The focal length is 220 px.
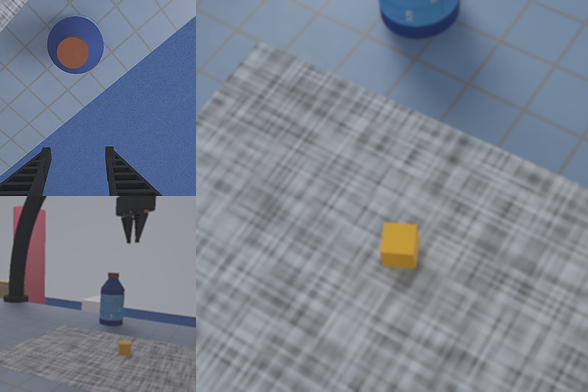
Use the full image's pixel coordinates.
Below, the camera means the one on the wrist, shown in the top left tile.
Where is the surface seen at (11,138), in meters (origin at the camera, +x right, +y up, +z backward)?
(-0.157, -0.072, -0.404)

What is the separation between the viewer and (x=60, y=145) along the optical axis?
141.0 centimetres

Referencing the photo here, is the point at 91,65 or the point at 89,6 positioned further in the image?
the point at 89,6

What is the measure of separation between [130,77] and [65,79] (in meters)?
0.93

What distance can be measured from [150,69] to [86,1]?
97.1 centimetres

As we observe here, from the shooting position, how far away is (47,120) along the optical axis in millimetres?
392

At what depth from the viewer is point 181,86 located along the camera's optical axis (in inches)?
50.65

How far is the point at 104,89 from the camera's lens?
1.228 ft

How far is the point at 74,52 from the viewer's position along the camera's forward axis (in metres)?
0.21

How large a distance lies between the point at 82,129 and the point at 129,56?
1.06 meters

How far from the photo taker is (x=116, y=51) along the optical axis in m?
0.35

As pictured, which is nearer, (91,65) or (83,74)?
(91,65)

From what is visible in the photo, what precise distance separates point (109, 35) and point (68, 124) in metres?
1.06

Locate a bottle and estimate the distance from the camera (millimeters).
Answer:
[75,45], 212 millimeters

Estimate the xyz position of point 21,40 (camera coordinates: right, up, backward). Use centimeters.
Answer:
(-11.8, 8.8, -34.1)

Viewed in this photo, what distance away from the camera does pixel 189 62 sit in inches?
48.68

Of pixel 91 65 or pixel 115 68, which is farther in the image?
pixel 115 68

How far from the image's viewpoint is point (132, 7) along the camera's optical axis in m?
0.33
